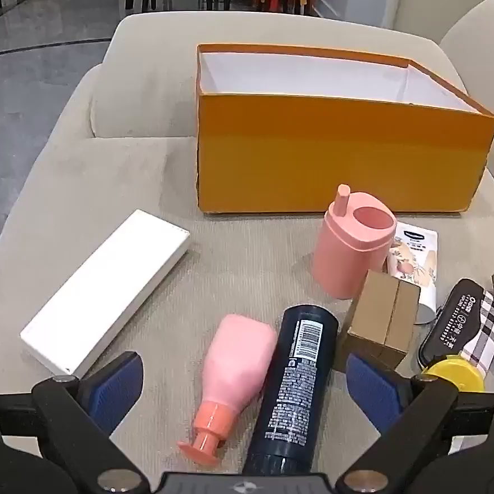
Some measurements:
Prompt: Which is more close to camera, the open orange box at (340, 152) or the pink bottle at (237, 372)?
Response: The pink bottle

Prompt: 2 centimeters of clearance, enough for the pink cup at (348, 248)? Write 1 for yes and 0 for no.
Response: 0

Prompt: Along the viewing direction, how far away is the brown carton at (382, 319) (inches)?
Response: 10.6 inches

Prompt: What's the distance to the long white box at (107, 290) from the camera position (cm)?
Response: 30.1 centimeters

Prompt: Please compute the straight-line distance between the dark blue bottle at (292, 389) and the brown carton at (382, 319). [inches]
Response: 3.0 inches

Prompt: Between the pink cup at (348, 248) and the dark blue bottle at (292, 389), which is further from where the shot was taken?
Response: The pink cup

